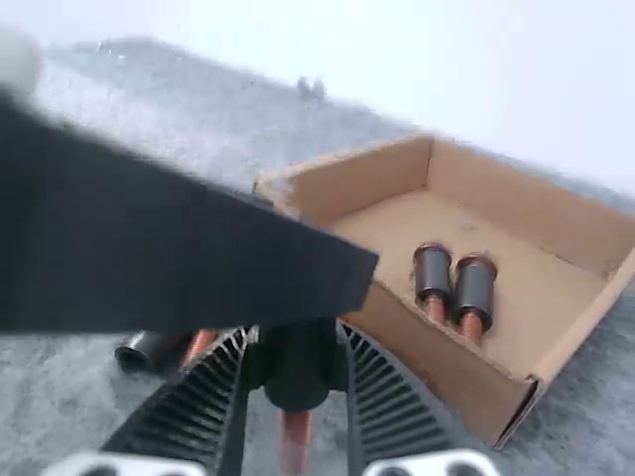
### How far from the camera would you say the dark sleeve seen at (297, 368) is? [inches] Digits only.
4.4

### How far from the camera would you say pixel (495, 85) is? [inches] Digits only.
15.4

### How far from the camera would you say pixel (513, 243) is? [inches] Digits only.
11.0

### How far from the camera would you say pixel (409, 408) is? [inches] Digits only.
3.5

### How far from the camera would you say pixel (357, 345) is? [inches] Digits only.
4.4

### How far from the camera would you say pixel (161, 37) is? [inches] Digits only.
23.9

